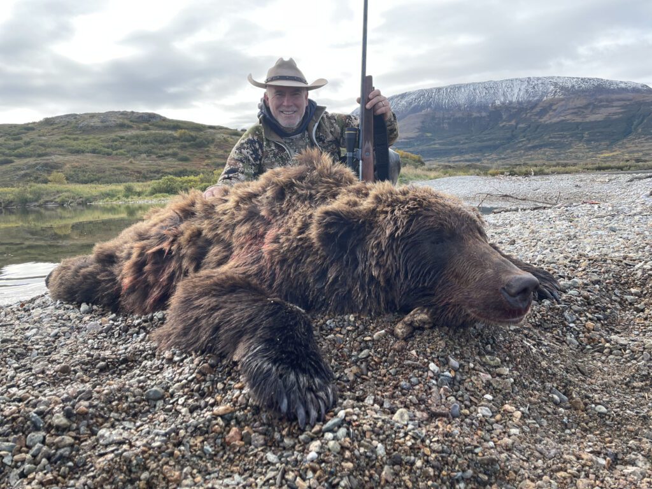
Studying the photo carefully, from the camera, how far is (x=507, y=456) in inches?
71.5

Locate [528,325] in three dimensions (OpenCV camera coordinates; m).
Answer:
(1.34, 0.53, 2.96)

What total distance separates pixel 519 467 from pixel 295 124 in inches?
172

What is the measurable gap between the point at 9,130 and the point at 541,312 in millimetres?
77766

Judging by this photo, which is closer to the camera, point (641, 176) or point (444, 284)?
point (444, 284)

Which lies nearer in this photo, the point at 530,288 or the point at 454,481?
the point at 454,481

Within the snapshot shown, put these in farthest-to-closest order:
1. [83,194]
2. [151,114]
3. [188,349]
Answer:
[151,114] → [83,194] → [188,349]

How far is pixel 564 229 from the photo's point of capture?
605cm

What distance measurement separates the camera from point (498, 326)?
112 inches

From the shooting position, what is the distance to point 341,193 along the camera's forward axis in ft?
10.3

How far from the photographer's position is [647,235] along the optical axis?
4.81 m

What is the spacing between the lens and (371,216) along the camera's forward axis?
286 cm

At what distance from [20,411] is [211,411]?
0.95 metres

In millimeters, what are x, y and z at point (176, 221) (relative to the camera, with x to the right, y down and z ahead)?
(-1237, -187, 3701)

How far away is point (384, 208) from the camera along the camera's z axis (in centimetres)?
284

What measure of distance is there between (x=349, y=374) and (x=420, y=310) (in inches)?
25.8

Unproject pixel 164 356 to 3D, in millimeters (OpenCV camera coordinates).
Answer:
(-969, 671, 2682)

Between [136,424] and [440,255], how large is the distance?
1.88 metres

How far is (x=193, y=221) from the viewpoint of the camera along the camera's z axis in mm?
3568

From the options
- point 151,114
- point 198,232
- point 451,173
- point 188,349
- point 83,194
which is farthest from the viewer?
point 151,114

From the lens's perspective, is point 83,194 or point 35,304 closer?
point 35,304

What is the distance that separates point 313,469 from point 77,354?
202cm

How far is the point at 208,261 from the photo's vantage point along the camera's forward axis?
3225mm
